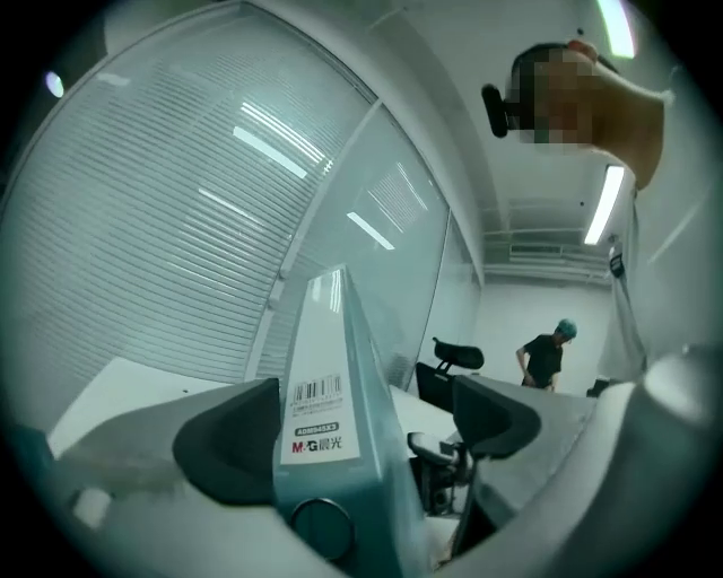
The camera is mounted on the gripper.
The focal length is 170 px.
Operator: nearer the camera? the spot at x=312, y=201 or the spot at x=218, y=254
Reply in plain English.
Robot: The spot at x=218, y=254 is the nearer one.
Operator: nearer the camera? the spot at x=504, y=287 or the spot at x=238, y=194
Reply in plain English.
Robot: The spot at x=238, y=194 is the nearer one.
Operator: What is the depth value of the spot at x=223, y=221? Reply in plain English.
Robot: It's about 370 mm away.
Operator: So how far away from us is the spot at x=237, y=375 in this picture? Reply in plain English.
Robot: Maybe 423 mm.
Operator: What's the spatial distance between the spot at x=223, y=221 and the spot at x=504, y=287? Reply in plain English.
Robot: I get 3507 mm.
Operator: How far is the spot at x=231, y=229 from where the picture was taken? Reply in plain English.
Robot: That's 388 mm.
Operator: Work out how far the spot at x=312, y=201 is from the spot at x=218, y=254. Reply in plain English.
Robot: Approximately 346 mm.
